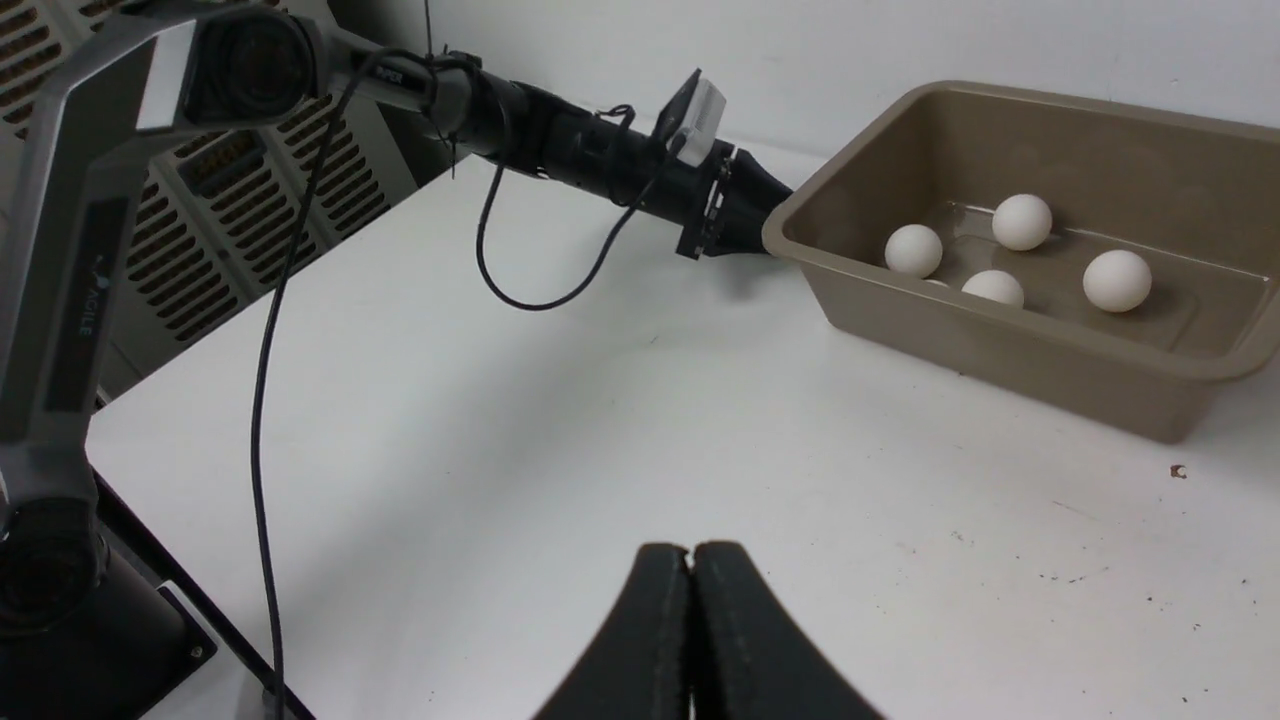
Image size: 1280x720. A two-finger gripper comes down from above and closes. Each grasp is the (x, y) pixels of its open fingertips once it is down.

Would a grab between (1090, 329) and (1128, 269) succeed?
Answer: Yes

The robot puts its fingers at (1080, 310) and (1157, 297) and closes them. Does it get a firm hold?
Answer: Yes

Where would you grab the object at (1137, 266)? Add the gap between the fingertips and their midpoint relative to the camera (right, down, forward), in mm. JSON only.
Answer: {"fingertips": [[1059, 286], [1175, 305]], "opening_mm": 70, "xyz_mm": [301, -53, 602]}

